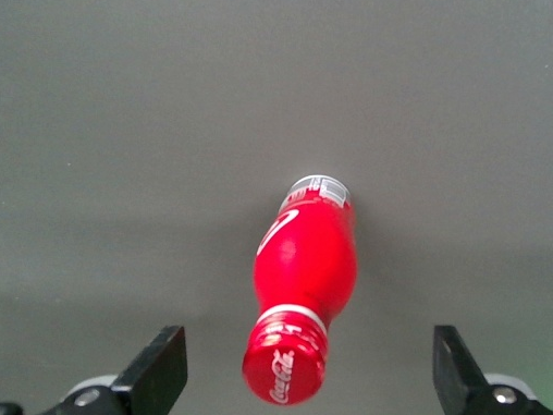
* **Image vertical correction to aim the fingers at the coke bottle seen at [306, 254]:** up
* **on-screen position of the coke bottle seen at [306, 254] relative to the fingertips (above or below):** above
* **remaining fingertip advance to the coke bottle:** 0.05 m
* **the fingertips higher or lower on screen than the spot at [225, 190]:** lower
